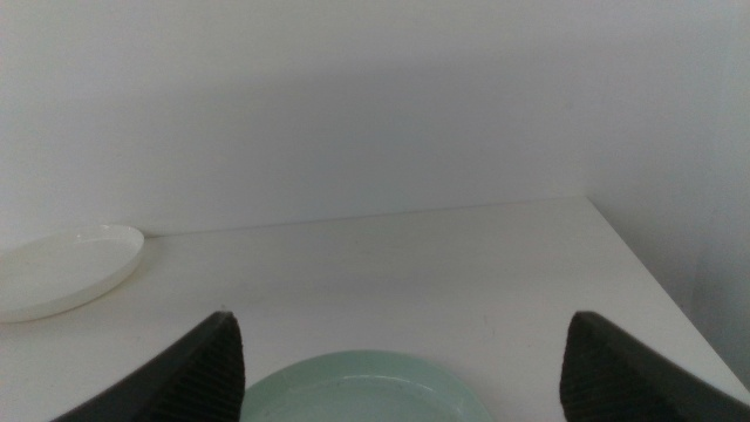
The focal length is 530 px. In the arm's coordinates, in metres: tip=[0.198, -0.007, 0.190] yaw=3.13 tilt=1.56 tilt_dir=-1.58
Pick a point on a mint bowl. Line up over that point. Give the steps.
Mint bowl: pixel (365, 393)
Where the gripper would land: below the image
Gap right in the image ~ -0.035 m
Gap up in the image ~ 0.207 m
Image right, in the arm's axes = (cos(yaw), sin(yaw)) = (cos(3.13), sin(3.13)) = (-1.000, 0.012)
Image up, in the arm's axes = (-sin(yaw), cos(yaw)) = (-0.012, -1.000)
Move = gap right * image right + gap up * image up = -0.035 * (-1.000, 0.012) + 0.207 * (-0.012, -1.000) = (0.033, -0.207) m
Goal = tip + move = (0.198, -0.007) + (0.033, -0.207) = (0.231, -0.214) m
Length of the move = sqrt(0.033**2 + (-0.207)**2) = 0.210 m
Lined up to begin with (within 0.02 m)? 0.210 >= 0.02, so no
